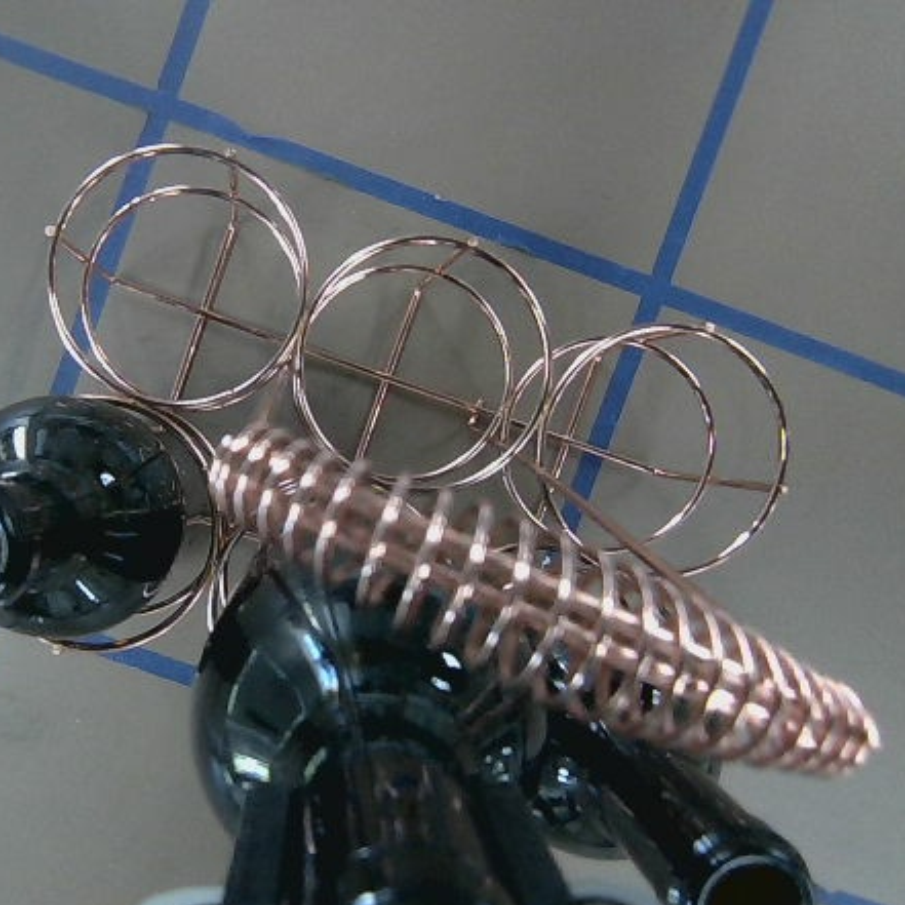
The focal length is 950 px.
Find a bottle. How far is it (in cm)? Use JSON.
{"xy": [48, 528], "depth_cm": 20.4}
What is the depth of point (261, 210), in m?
0.421
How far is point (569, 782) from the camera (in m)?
0.260
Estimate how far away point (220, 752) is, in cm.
18.4
